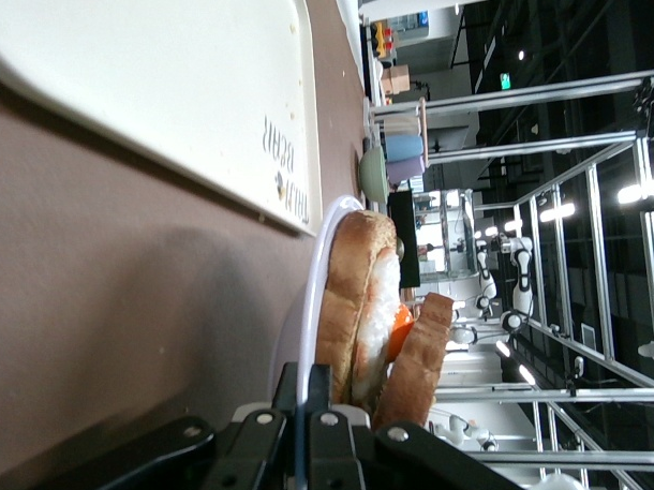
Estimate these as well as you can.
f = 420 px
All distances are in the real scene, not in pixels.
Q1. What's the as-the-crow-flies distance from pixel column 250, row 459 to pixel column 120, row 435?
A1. 7.7 cm

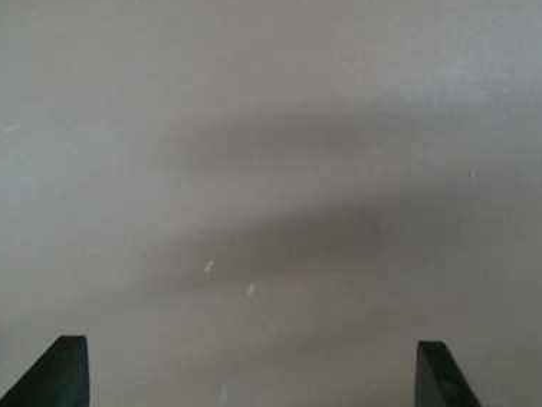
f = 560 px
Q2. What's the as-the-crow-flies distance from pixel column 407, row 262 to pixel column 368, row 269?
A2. 2.8 cm

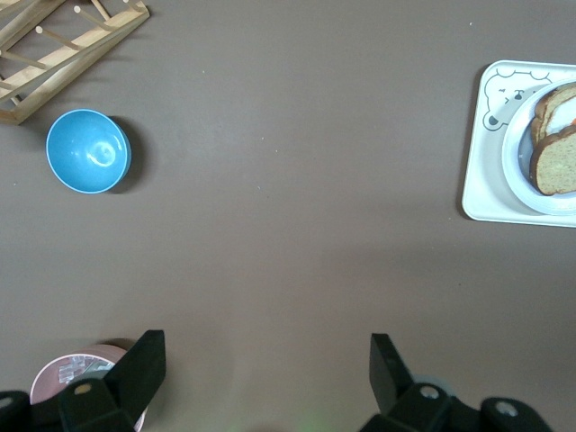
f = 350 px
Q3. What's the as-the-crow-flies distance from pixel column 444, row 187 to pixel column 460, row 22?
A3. 27.1 cm

